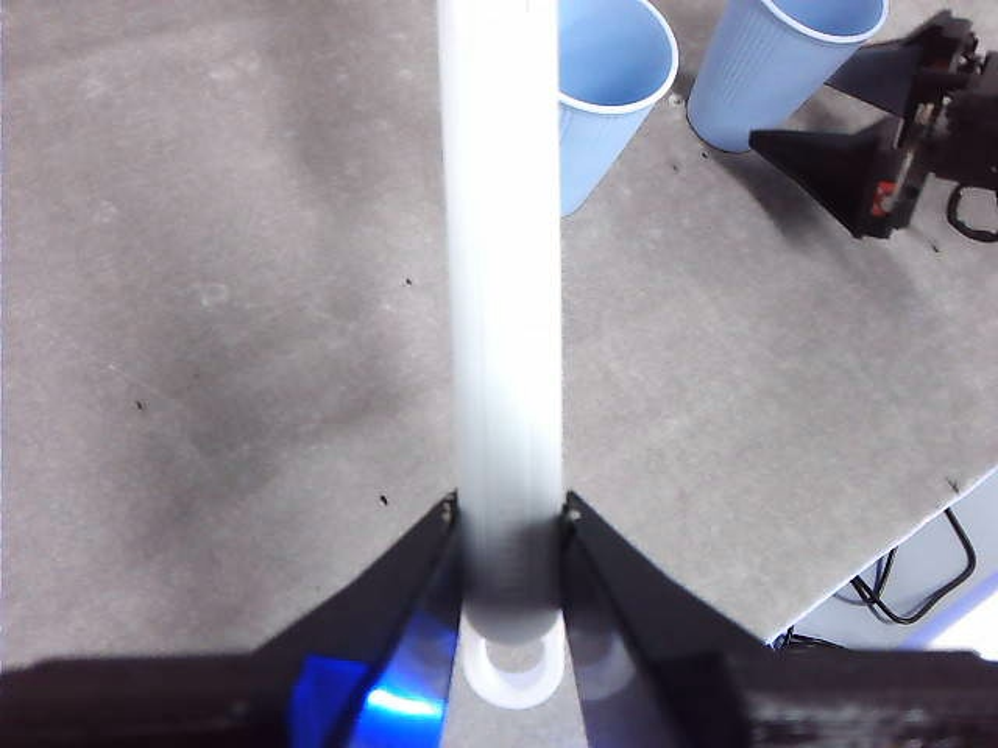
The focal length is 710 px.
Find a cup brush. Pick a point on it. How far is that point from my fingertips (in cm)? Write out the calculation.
Where the fingertips would meet: pixel (510, 517), depth ≈ 13.3 cm
Cup brush: pixel (501, 279), depth ≈ 10.9 cm
Forward = object depth - fingertip depth = 10.9 - 13.3 = -2.4 cm
Right of the fingertips ≈ -0.1 cm
Down from the fingertips ≈ -4.2 cm
Straight-line distance = √(forward² + right² + down²) = √((-2.4)² + (-0.1)² + (-4.2)²) = 4.8 cm
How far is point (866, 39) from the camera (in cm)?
37.7
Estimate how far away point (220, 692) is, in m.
0.05
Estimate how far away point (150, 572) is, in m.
0.32
